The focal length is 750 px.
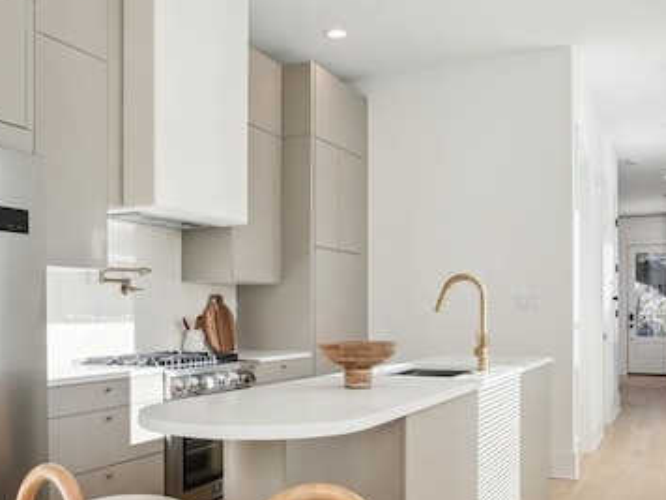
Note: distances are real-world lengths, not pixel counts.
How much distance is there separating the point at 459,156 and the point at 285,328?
1728 millimetres

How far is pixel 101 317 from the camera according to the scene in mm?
3806

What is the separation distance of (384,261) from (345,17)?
1791 millimetres

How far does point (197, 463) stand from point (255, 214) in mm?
1588

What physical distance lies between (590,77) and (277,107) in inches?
95.1

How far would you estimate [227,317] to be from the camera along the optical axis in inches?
182

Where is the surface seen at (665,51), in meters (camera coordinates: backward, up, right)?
(-5.09, 1.30, 2.18)

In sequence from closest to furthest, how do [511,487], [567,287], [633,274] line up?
1. [511,487]
2. [567,287]
3. [633,274]

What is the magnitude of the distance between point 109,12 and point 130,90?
0.35m

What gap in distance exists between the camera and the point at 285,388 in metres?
2.36

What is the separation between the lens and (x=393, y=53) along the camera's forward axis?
508cm

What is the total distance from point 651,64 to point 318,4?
255cm

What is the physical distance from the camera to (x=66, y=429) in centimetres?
285

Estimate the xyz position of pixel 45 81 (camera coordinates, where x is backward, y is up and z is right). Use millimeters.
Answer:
(-3091, 684, -1174)

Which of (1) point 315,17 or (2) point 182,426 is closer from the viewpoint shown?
(2) point 182,426

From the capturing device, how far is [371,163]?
18.4 feet

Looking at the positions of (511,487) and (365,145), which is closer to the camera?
(511,487)

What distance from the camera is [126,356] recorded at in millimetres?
3802

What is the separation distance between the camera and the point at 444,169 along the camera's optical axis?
17.5ft

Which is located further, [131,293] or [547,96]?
[547,96]

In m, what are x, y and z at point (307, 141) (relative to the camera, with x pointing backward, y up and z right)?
(-4.83, 0.69, -0.16)

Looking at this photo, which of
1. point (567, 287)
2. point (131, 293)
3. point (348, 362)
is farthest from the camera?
point (567, 287)

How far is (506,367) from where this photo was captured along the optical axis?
3.28m
